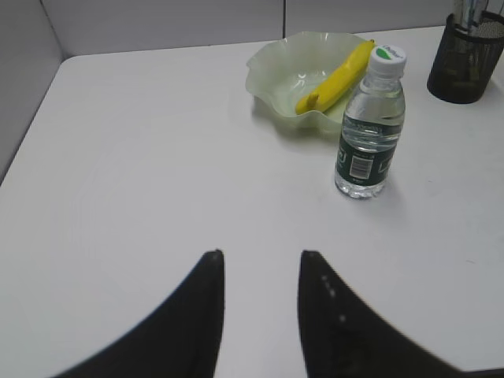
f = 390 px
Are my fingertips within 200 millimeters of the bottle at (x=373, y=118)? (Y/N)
N
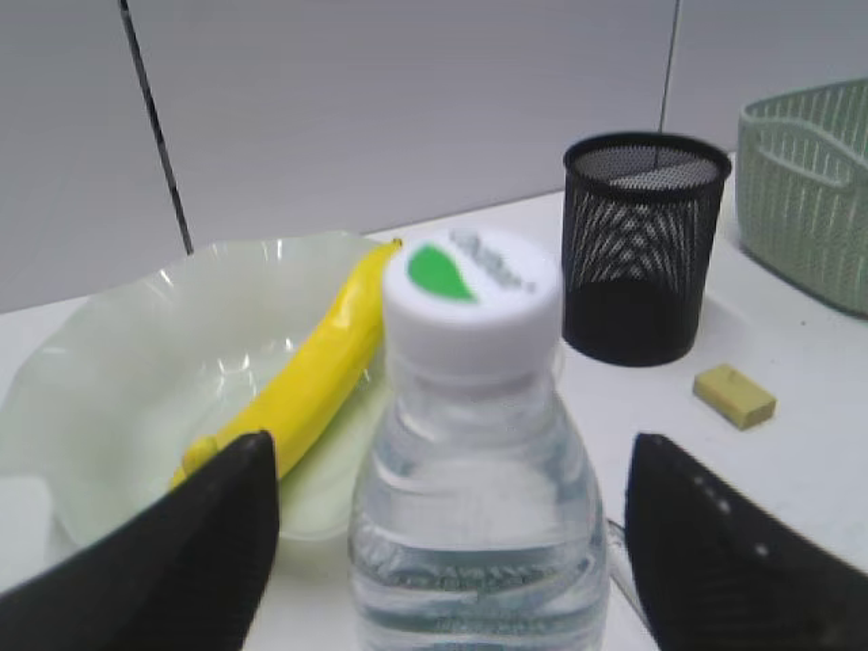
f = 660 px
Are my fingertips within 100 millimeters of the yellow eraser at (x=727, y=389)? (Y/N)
N
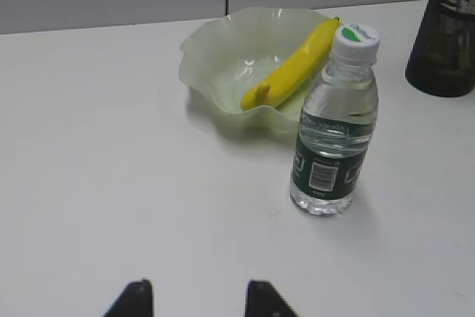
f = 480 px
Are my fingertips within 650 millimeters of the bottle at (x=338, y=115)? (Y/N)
Y
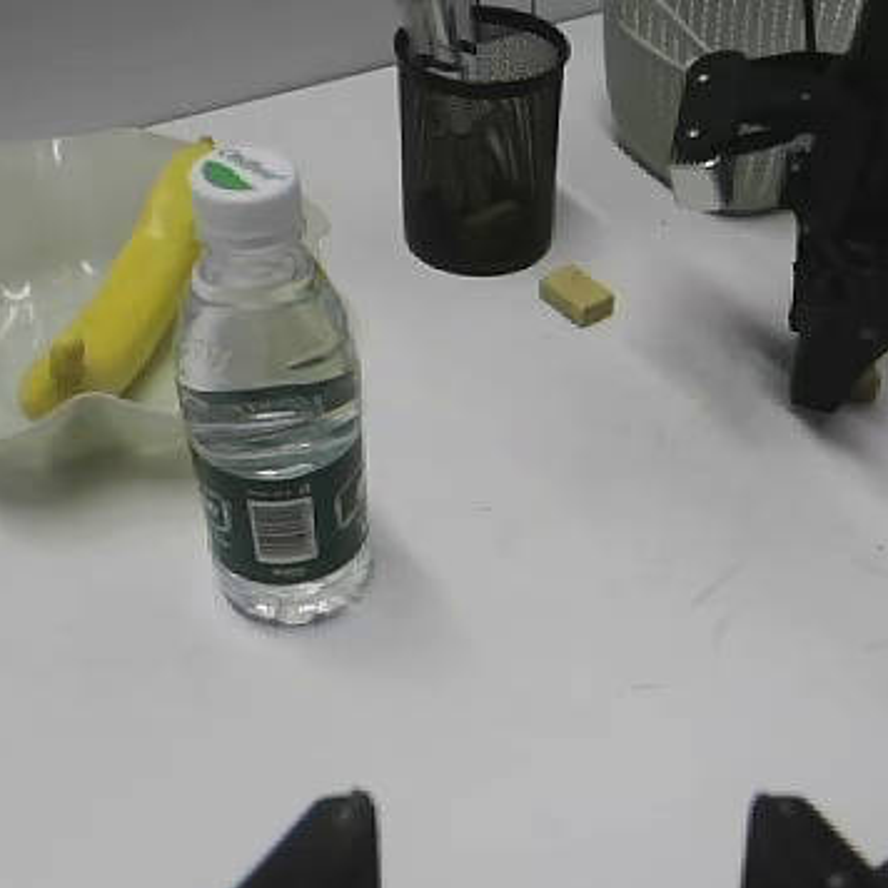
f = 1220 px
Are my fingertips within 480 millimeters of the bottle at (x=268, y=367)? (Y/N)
Y
